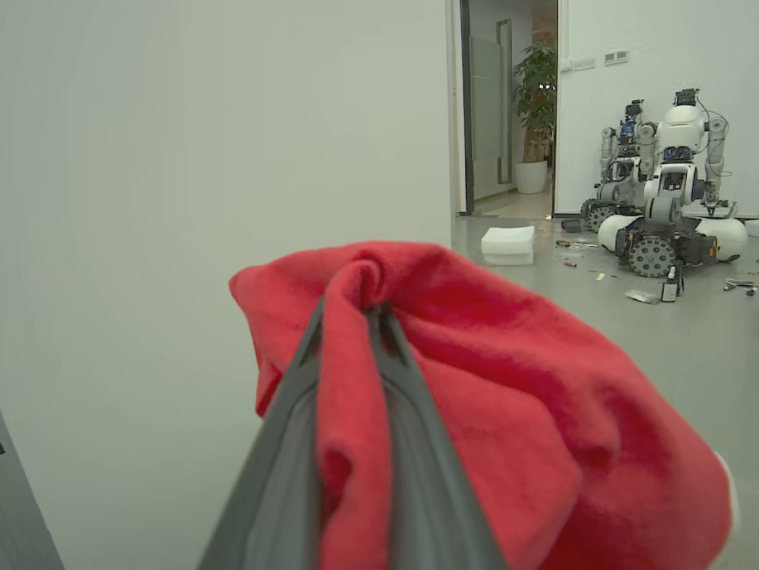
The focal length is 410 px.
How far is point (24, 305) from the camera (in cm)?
43.2
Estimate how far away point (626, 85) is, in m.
3.27
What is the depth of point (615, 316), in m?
1.89
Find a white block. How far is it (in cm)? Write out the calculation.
Location: (507, 243)
Edge pixels: (481, 245), (532, 245)
Size in the image = 532 - 481 = 51 px
Physical size: about 30.9 cm
Distance from the camera = focal length * physical size / size in the image = 410 * 30.9 / 51 = 248.4 cm
